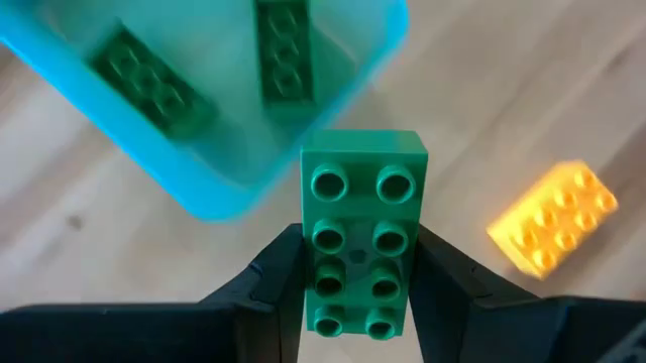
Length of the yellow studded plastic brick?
Probably 6.6 cm.
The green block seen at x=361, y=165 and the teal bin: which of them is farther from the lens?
Looks like the teal bin.
